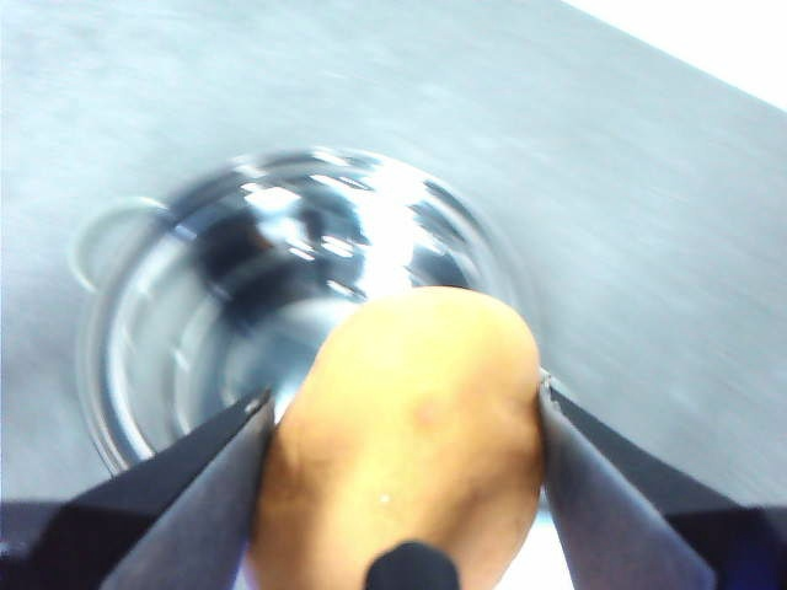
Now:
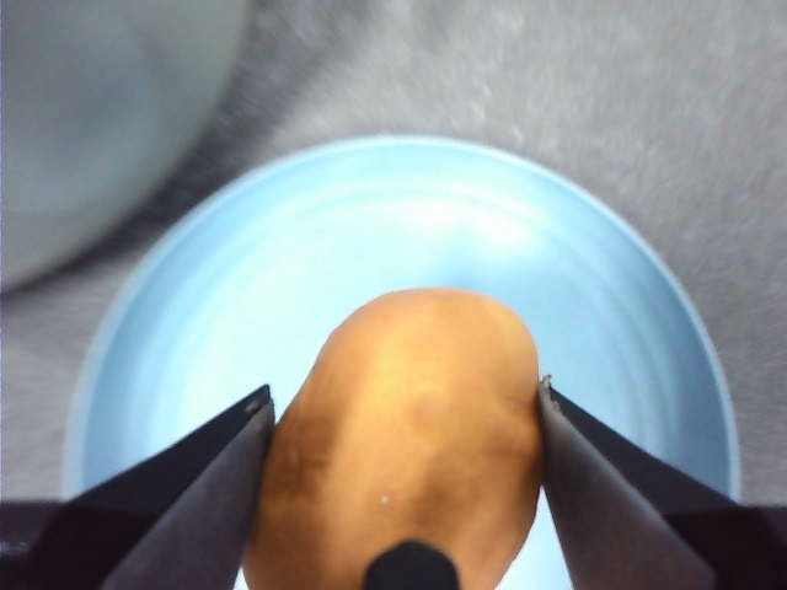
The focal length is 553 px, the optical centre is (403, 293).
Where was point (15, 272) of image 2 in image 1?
hidden
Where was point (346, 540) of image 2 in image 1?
moved
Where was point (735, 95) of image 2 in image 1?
hidden
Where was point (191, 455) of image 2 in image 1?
on the gripper
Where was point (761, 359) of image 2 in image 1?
out of view
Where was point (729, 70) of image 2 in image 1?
hidden
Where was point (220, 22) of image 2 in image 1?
hidden
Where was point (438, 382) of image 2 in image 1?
moved
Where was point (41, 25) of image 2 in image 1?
hidden
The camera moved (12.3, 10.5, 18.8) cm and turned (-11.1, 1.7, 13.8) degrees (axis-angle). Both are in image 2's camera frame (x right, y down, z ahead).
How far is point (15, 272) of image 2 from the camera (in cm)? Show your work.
Match in image 1: hidden, so can't triangulate
Depth ≈ 17.9 cm
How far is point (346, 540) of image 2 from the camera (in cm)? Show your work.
Match in image 1: it moved, so can't triangulate
Depth ≈ 9.1 cm
